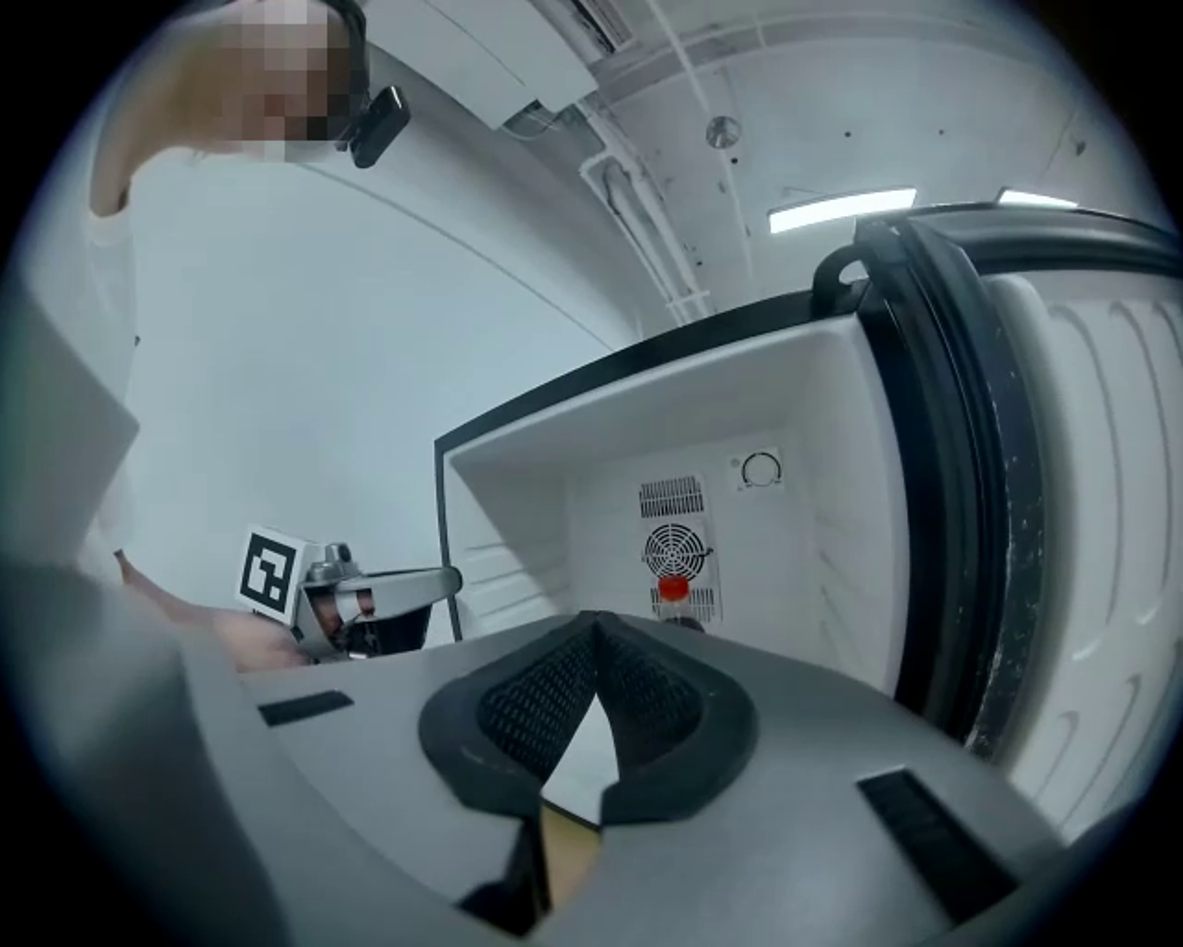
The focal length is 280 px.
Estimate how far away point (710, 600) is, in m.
0.337
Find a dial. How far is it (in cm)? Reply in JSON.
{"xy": [758, 472], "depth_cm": 31.1}
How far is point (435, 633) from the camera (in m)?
0.614
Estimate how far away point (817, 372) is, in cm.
14.4
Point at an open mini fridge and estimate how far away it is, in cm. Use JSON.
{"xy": [538, 487], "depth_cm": 41.2}
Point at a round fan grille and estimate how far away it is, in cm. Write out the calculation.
Position in the image: (675, 550)
Edge pixels: (646, 549), (707, 553)
Apparent size = √((707 - 646)² + (553 - 549)²) = 61 px
Physical size ≈ 8.2 cm
Depth = focal length × physical size / apparent size = 280 × 8.2 / 61 = 37.6 cm
